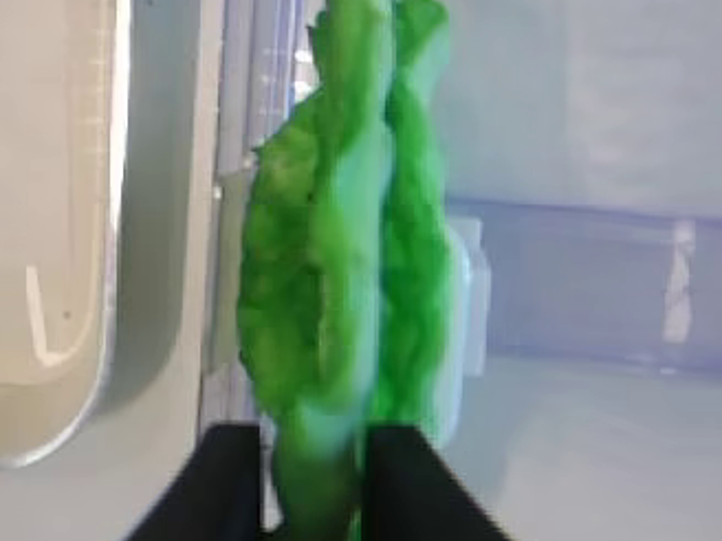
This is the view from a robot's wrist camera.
For the upright lettuce near (x=342, y=289) and the spot at pixel (x=637, y=366), whose distance to the camera is larger? Answer in JSON. -> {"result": "spot at pixel (x=637, y=366)"}
At which pixel can you see any tray, and how far away, in centimeters? Answer in JSON. -> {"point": [100, 223], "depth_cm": 23.9}
Camera-to-spot at pixel (x=507, y=124) range, in centimeters? Answer in JSON. -> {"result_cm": 22.8}
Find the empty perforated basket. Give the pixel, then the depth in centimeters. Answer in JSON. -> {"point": null, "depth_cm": null}
